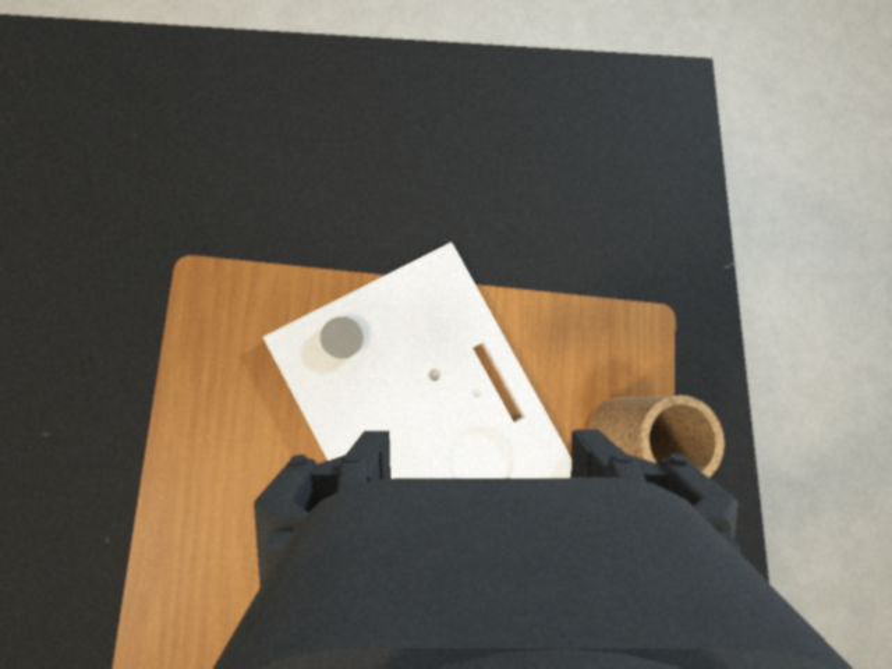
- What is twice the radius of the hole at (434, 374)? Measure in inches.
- approximately 0.3 inches
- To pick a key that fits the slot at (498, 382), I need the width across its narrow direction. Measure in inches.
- approximately 0.4 inches
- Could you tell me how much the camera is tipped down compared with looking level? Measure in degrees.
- approximately 80°
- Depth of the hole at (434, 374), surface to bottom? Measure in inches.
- approximately 0.3 inches
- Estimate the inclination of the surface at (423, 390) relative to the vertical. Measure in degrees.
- approximately 90°
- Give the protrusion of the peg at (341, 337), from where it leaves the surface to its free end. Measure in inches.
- approximately 0.3 inches
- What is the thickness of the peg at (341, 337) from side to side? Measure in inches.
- approximately 1.0 inches
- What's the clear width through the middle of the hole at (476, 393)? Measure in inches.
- approximately 0.3 inches
